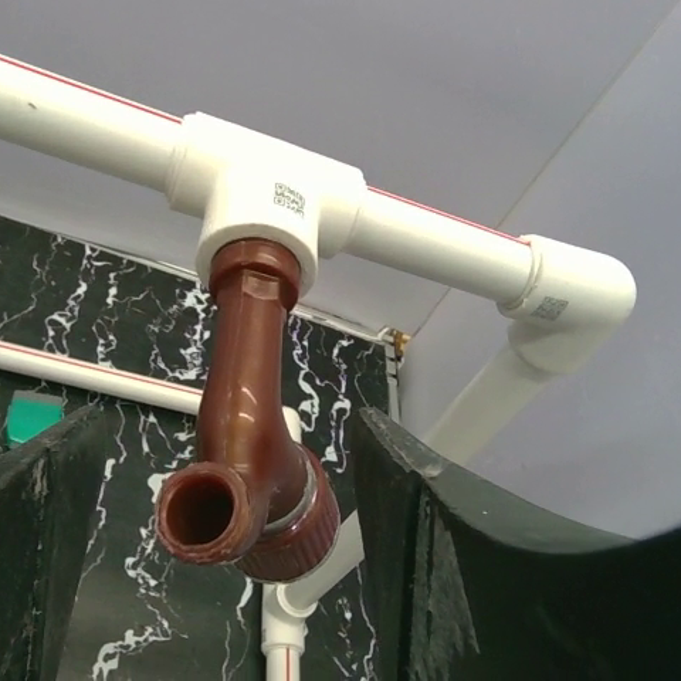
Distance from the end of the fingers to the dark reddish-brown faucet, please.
Close to 2.9 cm.
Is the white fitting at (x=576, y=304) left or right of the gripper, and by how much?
That's 12.7 cm to the right.
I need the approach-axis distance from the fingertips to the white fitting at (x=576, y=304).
Roughly 7.4 cm ahead of the tips.
